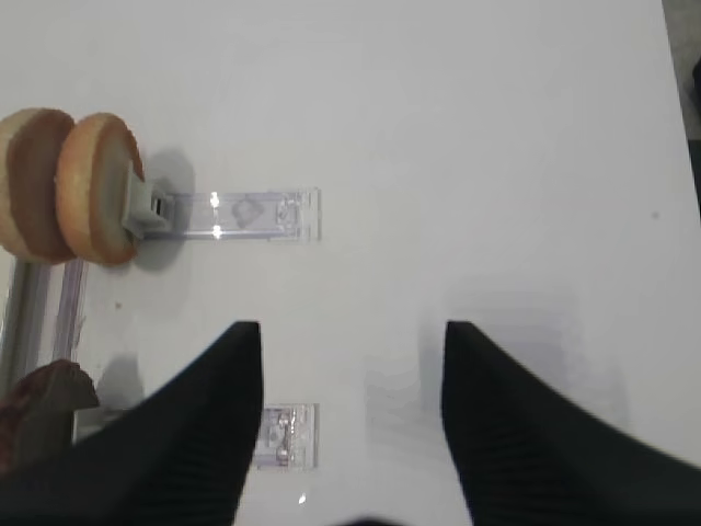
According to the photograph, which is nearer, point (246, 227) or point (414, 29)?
point (246, 227)

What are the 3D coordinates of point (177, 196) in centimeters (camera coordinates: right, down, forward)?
(-12.7, -3.6, 38.9)

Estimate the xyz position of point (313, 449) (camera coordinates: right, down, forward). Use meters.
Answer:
(-0.026, 0.131, 0.346)

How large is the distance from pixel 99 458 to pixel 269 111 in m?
0.363

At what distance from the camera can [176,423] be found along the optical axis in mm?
76

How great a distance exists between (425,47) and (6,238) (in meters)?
0.311

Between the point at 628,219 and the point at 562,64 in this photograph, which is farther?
the point at 562,64

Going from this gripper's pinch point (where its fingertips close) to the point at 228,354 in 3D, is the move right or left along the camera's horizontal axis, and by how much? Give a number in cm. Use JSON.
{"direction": "left", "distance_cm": 2.3}

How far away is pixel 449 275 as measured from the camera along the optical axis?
1.217 ft

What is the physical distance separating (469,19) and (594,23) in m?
0.096

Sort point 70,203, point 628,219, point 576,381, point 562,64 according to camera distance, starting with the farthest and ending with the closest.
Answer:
point 562,64, point 628,219, point 576,381, point 70,203

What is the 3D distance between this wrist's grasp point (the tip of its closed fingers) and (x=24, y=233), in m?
0.251

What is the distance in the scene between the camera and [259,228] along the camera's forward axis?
38.2 cm

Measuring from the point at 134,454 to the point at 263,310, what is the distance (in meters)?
0.303

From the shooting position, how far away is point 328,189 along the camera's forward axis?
0.388 meters

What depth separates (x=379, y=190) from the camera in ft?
1.270

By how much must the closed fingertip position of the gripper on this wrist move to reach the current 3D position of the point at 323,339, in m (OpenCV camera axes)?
(-0.020, 0.038, 0.240)

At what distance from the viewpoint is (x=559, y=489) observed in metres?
0.062

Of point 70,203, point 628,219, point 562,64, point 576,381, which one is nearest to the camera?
point 70,203

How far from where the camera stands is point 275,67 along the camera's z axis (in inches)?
16.31

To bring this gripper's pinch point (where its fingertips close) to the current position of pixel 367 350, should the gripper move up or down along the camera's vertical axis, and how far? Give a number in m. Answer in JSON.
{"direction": "down", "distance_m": 0.045}

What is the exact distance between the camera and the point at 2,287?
1.229 ft

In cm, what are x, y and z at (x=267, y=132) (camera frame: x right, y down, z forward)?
(-6.4, -8.5, 40.1)

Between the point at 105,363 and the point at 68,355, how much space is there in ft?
0.086

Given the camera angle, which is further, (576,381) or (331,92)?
(331,92)

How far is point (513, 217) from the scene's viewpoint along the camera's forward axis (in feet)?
1.246

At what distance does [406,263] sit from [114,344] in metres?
0.207
